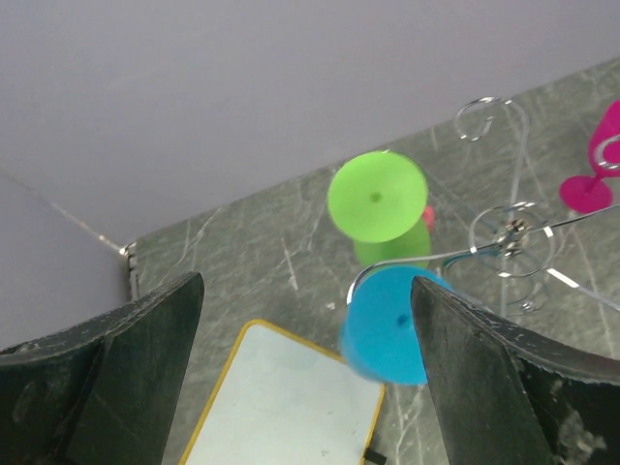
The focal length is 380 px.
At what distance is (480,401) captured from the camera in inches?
3.48

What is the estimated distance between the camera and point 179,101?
21.14 inches

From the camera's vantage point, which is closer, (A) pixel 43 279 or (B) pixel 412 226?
(B) pixel 412 226

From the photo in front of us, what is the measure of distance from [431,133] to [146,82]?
0.508 metres

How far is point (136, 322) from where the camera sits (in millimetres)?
96

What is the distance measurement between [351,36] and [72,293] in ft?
1.842

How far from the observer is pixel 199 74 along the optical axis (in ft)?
1.680

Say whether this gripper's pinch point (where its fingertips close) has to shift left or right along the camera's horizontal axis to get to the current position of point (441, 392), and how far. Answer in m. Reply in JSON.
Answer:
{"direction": "right", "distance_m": 0.039}

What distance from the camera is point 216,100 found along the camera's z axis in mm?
554

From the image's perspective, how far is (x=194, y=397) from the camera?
0.576m

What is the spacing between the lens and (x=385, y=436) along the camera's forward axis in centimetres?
50.3

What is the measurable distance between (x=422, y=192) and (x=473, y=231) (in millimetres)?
373

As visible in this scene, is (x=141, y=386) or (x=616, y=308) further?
(x=616, y=308)

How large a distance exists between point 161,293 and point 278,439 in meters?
0.395

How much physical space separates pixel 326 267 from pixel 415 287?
495mm

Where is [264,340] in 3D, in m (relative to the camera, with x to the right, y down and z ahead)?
(-0.055, 0.131, 0.470)

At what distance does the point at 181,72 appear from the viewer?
1.646ft

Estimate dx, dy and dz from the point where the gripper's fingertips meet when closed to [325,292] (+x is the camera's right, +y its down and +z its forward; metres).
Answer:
(0.025, 0.074, 0.469)

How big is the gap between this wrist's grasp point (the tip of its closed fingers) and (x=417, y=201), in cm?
16.0

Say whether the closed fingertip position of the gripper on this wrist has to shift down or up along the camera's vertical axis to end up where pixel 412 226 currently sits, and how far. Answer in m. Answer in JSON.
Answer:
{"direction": "up", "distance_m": 0.025}

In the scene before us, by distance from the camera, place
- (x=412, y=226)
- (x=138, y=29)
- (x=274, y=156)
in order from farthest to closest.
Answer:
(x=274, y=156)
(x=138, y=29)
(x=412, y=226)

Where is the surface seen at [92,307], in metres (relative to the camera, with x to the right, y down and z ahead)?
(-0.348, 0.116, 0.604)

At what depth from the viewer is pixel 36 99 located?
0.470 m

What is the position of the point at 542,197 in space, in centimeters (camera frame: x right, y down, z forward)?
(38.7, -6.3, 62.5)

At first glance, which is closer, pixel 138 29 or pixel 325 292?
pixel 138 29

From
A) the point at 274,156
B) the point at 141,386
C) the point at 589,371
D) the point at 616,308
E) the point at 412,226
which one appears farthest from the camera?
the point at 274,156

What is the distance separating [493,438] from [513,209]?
62.3 cm
